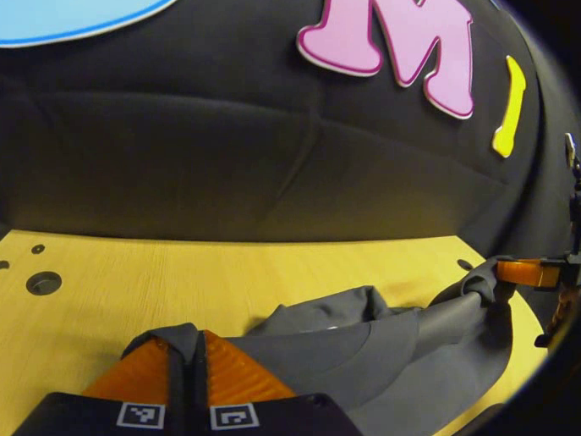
1. For this image, determine the depth of pixel (x=288, y=246). (in centimeters)
46.8 centimetres.
2. Depth-wise, which is further back, pixel (x=5, y=214) or pixel (x=168, y=372)?
Pixel (x=5, y=214).
3. Depth to pixel (x=214, y=279), please. (in centimeters)
35.7 centimetres.
4. More than 20 centimetres between the camera and pixel (x=304, y=323)?
Yep.
5. how far away is pixel (x=288, y=246) from pixel (x=311, y=102)
(in centimeters)
27.2 centimetres.
6. At what distance from the camera does pixel (x=311, y=102) appear in centimeters?
29.6 centimetres.
